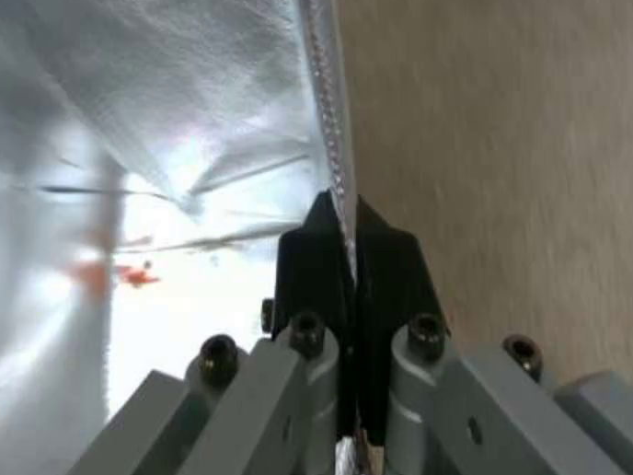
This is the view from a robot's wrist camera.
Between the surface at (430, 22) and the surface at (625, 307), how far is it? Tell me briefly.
~285 mm
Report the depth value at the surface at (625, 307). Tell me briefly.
Close to 381 mm.
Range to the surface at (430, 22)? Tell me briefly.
It's roughly 496 mm from the lens.
